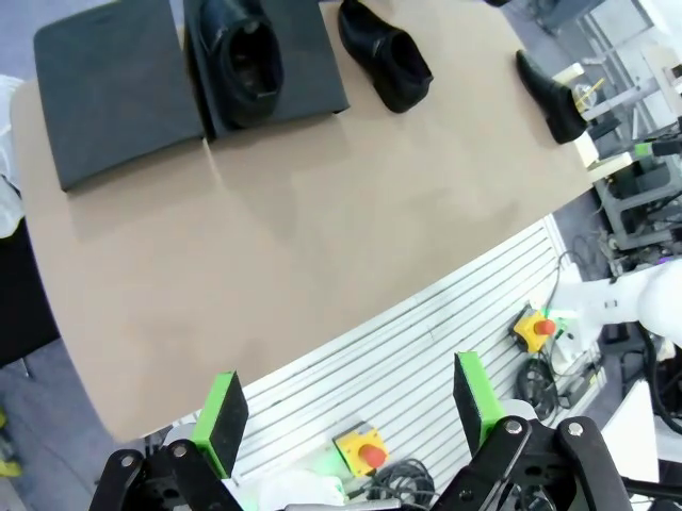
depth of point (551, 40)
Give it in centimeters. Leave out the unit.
253.5
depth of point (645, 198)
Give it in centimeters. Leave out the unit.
206.7
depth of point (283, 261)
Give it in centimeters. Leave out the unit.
56.2
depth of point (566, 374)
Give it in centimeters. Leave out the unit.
91.4
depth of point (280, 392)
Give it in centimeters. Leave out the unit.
66.6
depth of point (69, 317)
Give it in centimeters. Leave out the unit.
43.7
